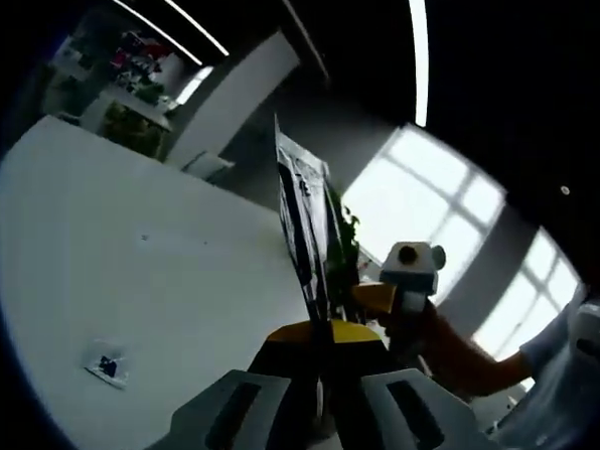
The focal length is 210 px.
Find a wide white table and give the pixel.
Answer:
[125,262]

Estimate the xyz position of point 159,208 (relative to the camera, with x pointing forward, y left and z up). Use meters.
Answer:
(0.510, 0.400, 0.047)

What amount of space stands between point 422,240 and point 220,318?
226.8 cm

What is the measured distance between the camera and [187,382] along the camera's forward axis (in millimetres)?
194

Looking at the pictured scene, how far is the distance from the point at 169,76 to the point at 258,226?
15.628ft

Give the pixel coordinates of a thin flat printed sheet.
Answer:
[303,212]

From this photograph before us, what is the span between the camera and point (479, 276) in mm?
1701

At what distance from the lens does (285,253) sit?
0.97m

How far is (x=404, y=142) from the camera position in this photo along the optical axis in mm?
2315

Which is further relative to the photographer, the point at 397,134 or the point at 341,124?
the point at 341,124

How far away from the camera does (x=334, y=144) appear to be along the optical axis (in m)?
2.56

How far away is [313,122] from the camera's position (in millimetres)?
2694

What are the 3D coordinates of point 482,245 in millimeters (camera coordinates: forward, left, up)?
(1752, -2059, -220)

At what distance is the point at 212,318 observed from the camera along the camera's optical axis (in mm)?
339

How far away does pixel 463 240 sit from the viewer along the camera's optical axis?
6.126 ft

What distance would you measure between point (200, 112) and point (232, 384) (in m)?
2.59

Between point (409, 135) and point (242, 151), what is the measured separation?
2.31 meters

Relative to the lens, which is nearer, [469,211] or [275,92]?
[469,211]

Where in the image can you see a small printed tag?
[107, 364]

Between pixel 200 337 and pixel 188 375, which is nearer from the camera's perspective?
pixel 188 375
